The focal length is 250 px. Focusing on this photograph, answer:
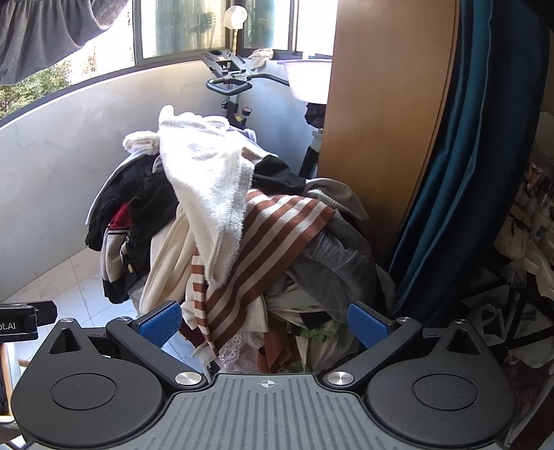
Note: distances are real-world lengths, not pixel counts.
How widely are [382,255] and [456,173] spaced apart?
0.42 metres

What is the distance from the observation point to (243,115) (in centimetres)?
130.1

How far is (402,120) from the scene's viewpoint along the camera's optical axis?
1.696 feet

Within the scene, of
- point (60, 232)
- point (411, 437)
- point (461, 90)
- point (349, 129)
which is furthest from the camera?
point (60, 232)

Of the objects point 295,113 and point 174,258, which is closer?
point 174,258

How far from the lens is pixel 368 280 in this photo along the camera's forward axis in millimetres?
449

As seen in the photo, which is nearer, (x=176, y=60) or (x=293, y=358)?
(x=293, y=358)

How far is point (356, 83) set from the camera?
551mm

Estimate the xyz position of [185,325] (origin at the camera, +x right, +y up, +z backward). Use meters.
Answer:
(-0.185, -0.198, -0.552)

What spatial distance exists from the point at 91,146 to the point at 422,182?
1585 mm

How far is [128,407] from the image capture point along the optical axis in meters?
0.04

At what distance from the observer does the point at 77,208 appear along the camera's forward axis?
50.52 inches

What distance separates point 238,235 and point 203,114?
1.53m

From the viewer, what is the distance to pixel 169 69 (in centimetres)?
127.1

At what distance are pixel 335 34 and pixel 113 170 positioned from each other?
4.657 feet

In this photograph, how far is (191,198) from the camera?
462mm

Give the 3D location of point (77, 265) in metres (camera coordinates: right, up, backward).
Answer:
(-1.199, -0.170, -1.323)

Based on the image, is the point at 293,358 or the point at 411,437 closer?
the point at 411,437

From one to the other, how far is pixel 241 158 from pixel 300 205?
0.14 metres

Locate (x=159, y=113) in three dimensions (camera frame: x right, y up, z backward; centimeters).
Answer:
(-67.4, 78.6, -139.4)

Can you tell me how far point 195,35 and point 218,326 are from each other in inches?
73.60

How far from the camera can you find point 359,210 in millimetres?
612

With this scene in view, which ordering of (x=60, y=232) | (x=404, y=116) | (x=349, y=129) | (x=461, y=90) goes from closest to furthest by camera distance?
1. (x=461, y=90)
2. (x=404, y=116)
3. (x=349, y=129)
4. (x=60, y=232)
